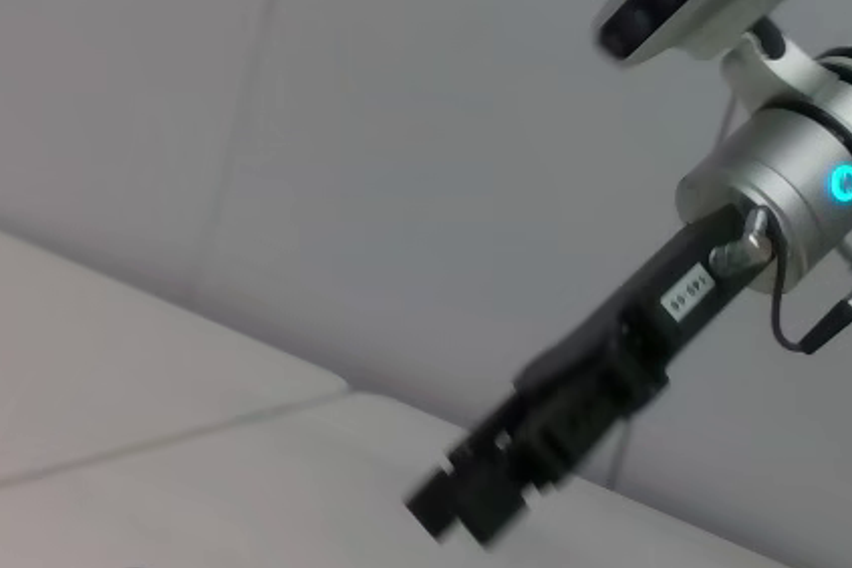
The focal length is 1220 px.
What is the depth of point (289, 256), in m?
0.966
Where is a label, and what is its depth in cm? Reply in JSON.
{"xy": [691, 289], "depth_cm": 46.4}
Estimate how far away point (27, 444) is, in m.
0.622
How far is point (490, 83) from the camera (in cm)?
91.3
